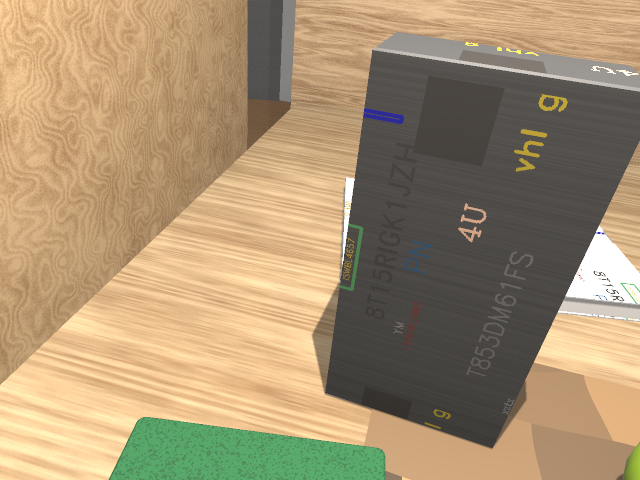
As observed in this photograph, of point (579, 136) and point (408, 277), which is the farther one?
point (408, 277)

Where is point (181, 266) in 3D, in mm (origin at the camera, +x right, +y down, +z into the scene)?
(-97, 19, 330)

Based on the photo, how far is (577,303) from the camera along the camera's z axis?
31.9 cm

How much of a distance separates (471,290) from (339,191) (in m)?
0.27

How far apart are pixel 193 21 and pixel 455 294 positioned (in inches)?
18.15

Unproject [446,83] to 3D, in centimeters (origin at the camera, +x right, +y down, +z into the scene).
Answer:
(4.1, -5.1, 15.2)

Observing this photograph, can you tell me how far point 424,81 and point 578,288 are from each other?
23.7cm

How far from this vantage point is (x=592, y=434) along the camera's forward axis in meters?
0.24

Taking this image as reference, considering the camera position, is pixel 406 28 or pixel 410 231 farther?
pixel 406 28

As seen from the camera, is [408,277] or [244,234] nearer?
[408,277]

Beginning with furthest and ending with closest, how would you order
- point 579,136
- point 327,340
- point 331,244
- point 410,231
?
point 331,244
point 327,340
point 410,231
point 579,136

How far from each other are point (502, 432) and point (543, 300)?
0.308 ft

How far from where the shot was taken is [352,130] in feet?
1.95

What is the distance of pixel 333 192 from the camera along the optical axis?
446mm

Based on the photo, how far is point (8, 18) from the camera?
297 millimetres

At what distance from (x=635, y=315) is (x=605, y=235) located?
3.53 inches

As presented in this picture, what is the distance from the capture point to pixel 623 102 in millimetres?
139

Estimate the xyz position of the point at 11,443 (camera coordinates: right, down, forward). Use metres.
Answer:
(-0.139, 0.092, 0.212)

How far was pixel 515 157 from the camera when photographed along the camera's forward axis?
0.514 feet

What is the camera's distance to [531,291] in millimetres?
179

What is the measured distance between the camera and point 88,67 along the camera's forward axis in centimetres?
37.4

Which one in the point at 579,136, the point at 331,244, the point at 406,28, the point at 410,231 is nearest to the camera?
the point at 579,136
